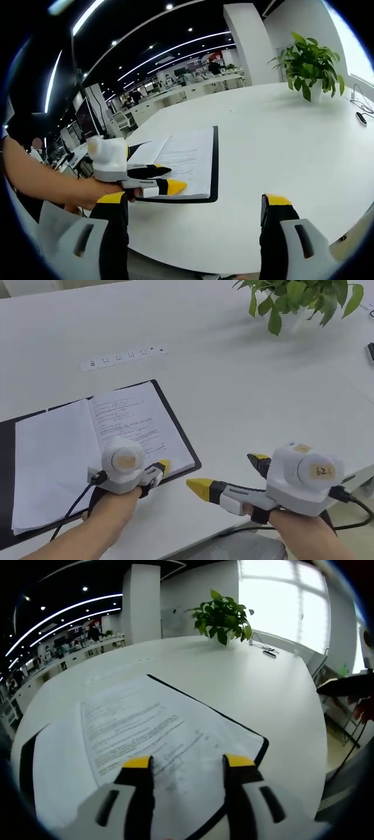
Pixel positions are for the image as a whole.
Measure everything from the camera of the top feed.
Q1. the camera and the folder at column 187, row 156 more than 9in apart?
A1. yes

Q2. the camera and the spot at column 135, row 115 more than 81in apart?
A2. yes

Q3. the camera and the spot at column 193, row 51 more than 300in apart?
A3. no

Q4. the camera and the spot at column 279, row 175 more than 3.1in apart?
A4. yes

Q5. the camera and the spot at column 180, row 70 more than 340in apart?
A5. no

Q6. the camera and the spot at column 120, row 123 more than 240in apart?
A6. no

